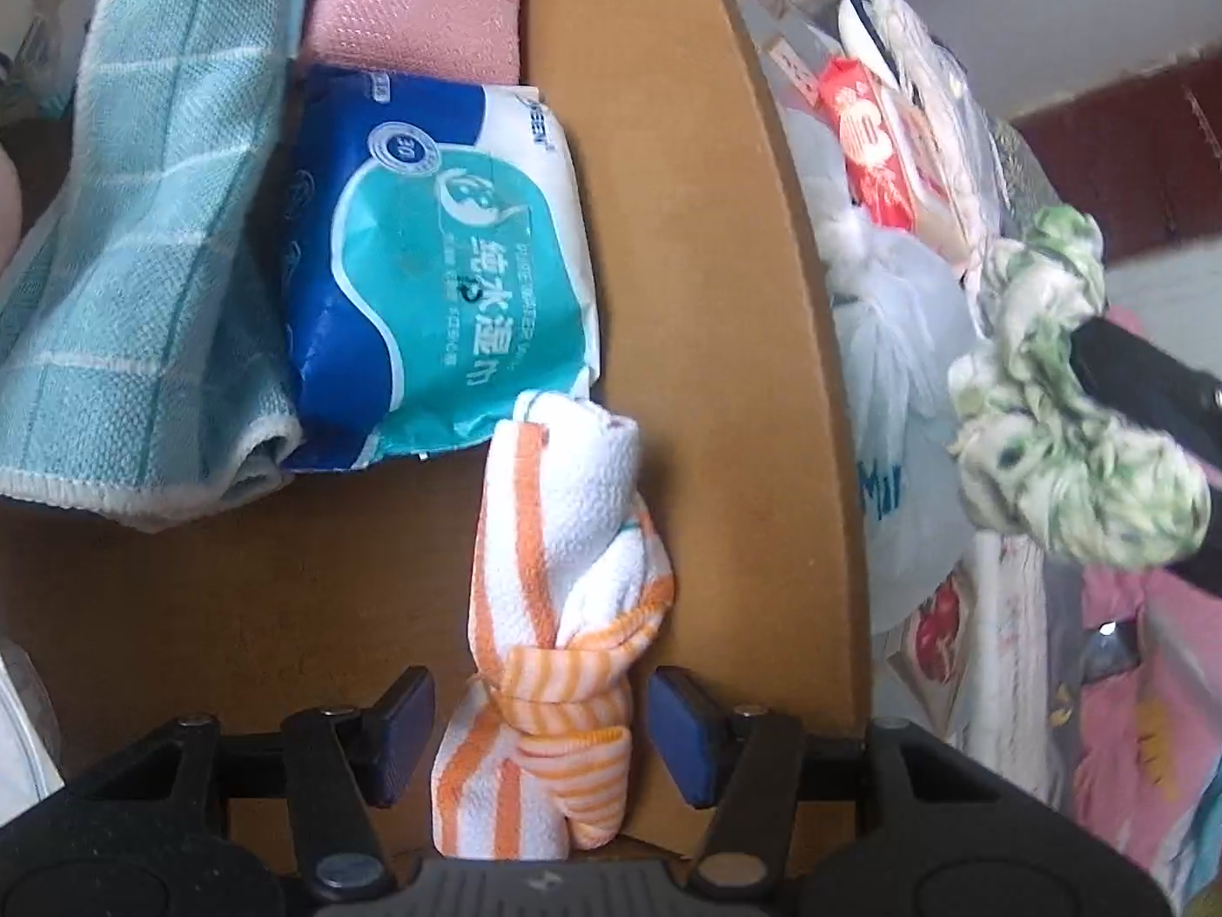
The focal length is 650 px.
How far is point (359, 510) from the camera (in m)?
0.17
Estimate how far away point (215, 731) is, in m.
0.09
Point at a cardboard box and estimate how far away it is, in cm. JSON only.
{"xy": [272, 609], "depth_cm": 15.9}
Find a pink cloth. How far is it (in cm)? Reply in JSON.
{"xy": [398, 3], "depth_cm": 17.6}
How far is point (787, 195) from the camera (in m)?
0.13
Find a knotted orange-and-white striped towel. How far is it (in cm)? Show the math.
Position in the image: (572, 573)
Endpoints: (469, 619), (644, 650)
Span in the image = √((644 − 469)² + (650 − 619)²) = 178 px
Real span ≈ 4.2 cm
Depth = focal length × real span ÷ span in the image = 650 × 4.2 ÷ 178 = 15.3 cm
